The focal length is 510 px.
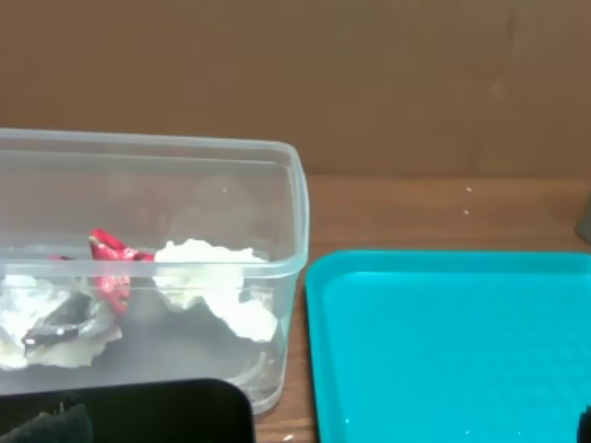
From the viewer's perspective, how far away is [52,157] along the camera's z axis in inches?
15.89

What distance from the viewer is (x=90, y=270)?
0.813 ft

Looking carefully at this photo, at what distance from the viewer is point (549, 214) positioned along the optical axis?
0.564m

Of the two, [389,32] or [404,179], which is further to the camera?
[404,179]

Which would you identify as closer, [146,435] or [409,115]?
[146,435]

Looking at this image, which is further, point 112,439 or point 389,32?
point 389,32

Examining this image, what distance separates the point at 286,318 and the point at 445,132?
16.81 inches

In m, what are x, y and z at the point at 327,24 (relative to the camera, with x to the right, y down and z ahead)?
(0.036, -0.211, 0.552)

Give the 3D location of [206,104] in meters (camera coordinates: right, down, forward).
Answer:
(-0.098, -0.131, 0.586)

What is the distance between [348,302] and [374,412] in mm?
110

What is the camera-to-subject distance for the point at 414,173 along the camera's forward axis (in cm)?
64.8

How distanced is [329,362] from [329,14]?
37.7cm

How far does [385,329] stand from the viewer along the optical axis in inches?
14.72

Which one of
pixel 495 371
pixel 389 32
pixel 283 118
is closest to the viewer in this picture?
pixel 495 371

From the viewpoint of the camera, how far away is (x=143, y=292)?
25.7 cm

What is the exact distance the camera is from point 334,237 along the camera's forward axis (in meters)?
0.494

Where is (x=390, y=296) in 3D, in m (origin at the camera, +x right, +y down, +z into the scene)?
(0.078, 0.061, 0.411)

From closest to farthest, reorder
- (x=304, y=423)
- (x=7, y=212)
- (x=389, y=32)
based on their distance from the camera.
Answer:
(x=304, y=423) < (x=7, y=212) < (x=389, y=32)

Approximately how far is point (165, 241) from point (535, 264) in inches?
12.88

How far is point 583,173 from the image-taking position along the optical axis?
66.8cm

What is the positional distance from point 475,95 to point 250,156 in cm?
33.5

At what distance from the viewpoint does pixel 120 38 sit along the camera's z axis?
21.56 inches

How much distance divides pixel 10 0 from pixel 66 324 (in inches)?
16.03
